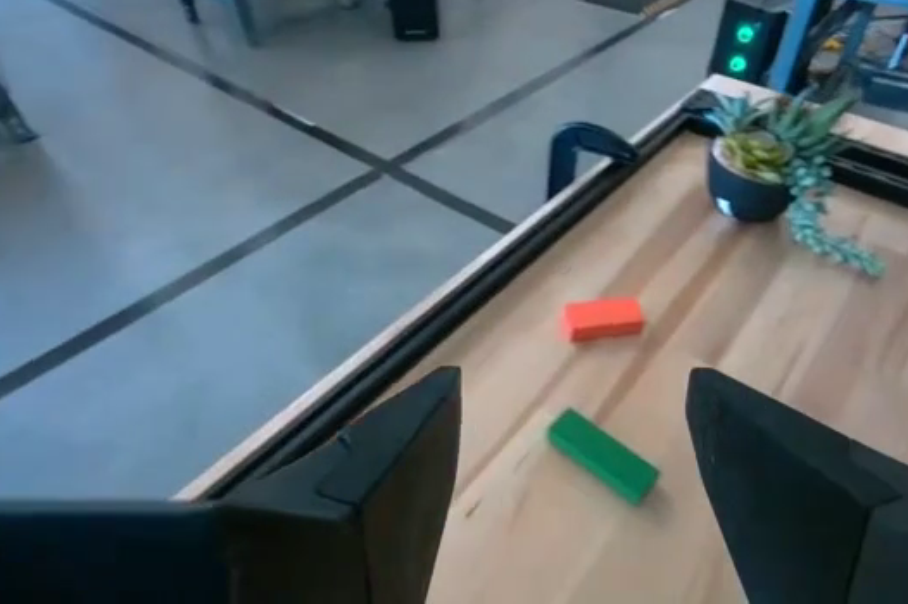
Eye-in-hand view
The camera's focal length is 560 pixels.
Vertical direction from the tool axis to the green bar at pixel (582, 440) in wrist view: Down.
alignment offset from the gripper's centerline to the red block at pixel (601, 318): Right by 43 millimeters and down by 112 millimeters.
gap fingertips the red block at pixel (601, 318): 341 millimeters.
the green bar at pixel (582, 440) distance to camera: 371 millimeters.
